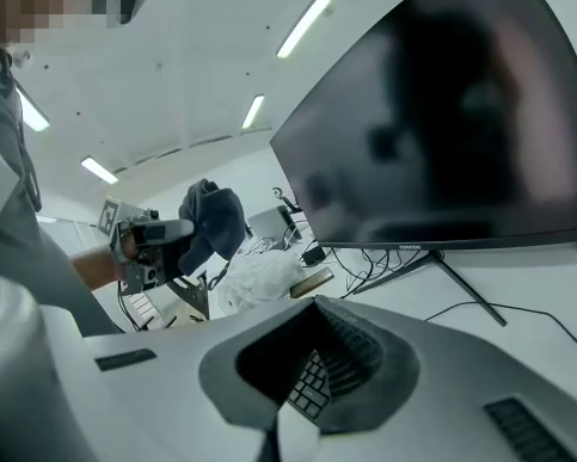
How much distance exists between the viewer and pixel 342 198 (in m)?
0.38

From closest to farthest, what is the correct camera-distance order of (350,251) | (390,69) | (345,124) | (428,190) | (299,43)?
(390,69)
(428,190)
(345,124)
(350,251)
(299,43)

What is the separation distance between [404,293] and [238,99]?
4254 mm

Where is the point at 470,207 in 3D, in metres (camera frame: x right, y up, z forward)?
(0.246, 0.025, 0.171)

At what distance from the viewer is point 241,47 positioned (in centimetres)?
188.4

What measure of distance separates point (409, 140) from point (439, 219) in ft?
0.43

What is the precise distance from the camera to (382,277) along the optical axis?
0.41 meters

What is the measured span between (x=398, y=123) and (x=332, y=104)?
0.13 m

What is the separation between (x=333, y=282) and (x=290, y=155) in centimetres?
39.3

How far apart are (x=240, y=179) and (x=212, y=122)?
59.08 inches

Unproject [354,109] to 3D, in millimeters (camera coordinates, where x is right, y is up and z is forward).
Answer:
(104, 200, 241)

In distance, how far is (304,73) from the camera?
9.273ft

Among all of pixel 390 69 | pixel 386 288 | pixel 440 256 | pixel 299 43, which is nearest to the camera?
pixel 390 69

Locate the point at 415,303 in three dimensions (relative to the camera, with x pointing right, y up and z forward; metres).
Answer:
(0.244, -0.154, 0.299)

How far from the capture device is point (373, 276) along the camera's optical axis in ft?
1.48

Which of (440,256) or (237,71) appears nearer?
(440,256)

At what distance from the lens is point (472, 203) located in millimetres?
166

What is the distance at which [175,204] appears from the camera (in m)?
3.71

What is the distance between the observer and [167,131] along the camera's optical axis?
3.12 metres

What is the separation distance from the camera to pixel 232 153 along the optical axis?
4.30 metres

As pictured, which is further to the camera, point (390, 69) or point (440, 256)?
point (440, 256)

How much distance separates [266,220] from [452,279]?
3.646 feet

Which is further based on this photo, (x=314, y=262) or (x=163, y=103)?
(x=163, y=103)
